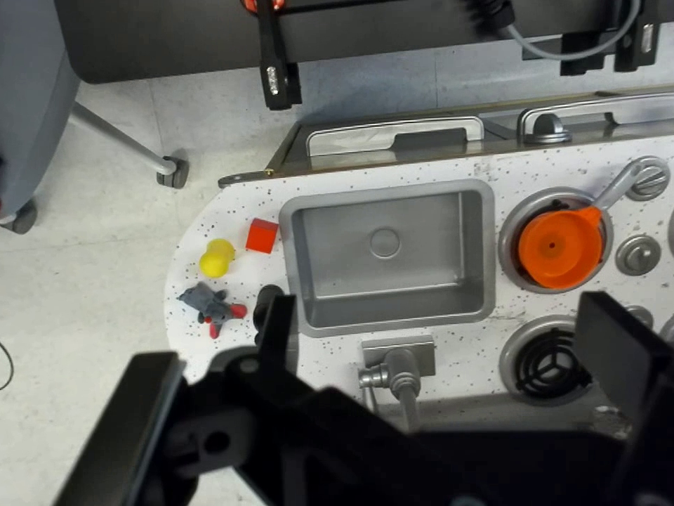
In this picture, how far from the camera is the surface at <267, 321>?
0.134 m
depth of the stove knob near <654, 183>
0.576 m
What's the depth of the yellow toy near <217, 257> in this frame?
0.614 m
Looking at this photo, what's the depth of the small orange block near <262, 236>?
0.579 m
